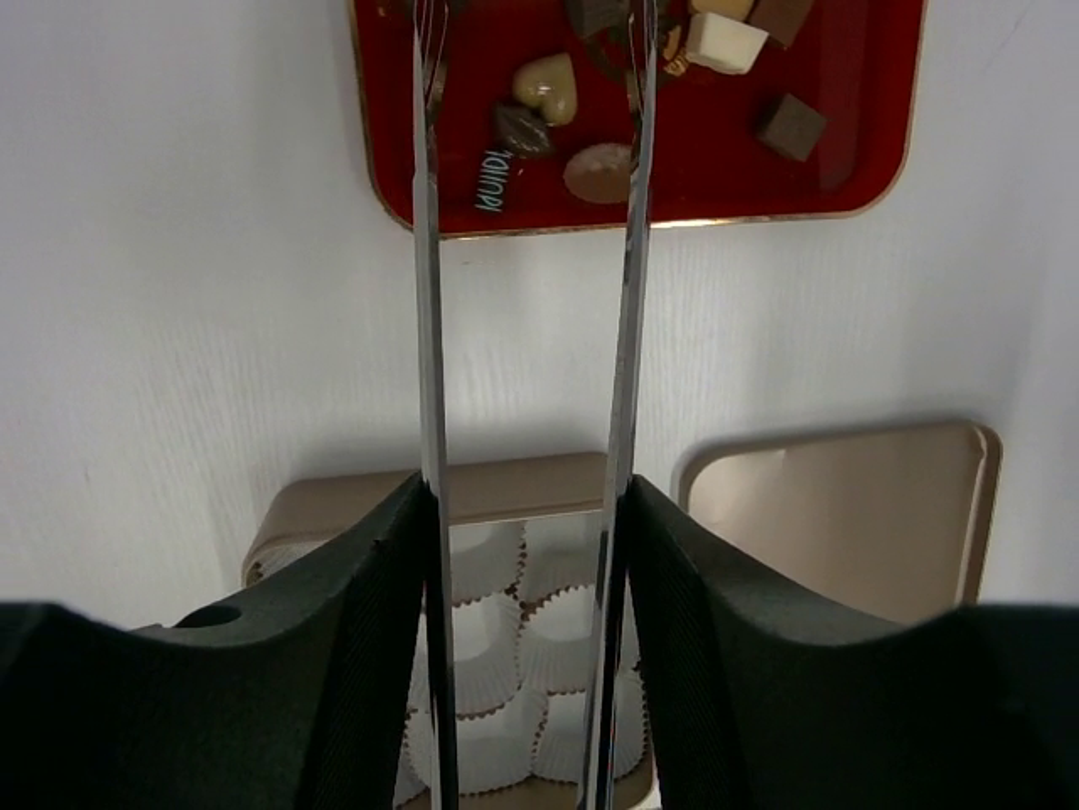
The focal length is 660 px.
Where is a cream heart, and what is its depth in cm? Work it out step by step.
Position in the image: (545, 83)
Edges: (518, 100), (575, 85)
Apparent span = √((575 − 518)² + (100 − 85)²) = 59 px
True span ≈ 2.5 cm
Distance = focal length × true span ÷ apparent span = 660 × 2.5 ÷ 59 = 28.0 cm
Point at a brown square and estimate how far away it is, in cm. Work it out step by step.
Position in the image: (793, 130)
Edges: (770, 114), (817, 145)
Apparent span = √((817 − 770)² + (145 − 114)²) = 56 px
True span ≈ 2.6 cm
Distance = focal length × true span ÷ apparent span = 660 × 2.6 ÷ 56 = 30.6 cm
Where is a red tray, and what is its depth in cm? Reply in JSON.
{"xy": [848, 66], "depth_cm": 30.1}
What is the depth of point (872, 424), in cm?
36.4
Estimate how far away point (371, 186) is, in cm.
28.9
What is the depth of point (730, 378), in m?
0.343
